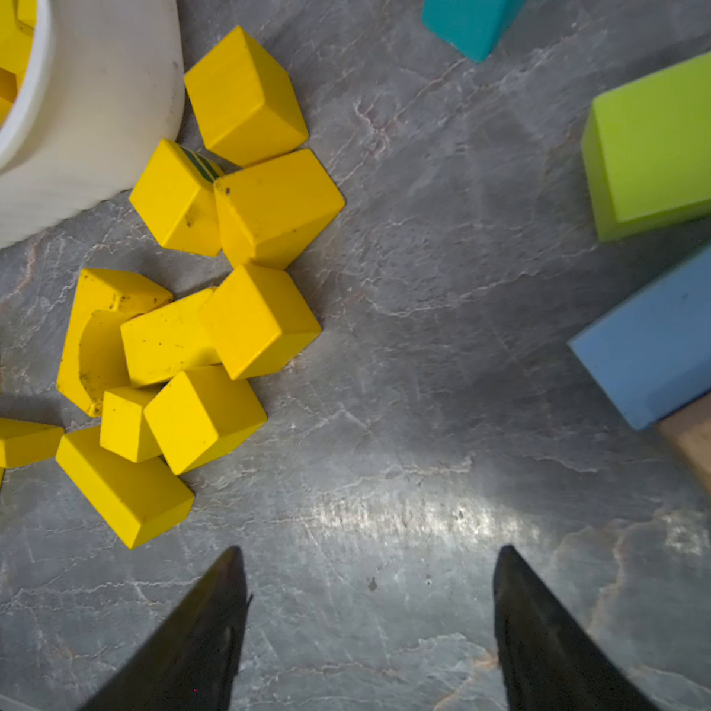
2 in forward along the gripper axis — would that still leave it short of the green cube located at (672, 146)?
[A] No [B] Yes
A
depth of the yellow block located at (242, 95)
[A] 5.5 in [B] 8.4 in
A
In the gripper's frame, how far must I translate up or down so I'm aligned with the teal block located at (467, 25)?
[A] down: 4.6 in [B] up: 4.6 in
B
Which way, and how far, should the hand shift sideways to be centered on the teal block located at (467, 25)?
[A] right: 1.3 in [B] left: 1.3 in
A
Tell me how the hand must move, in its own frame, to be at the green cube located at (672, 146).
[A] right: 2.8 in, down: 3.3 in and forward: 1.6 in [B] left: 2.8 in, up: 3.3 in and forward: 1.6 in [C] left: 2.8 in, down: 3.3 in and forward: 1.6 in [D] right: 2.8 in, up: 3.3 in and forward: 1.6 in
D
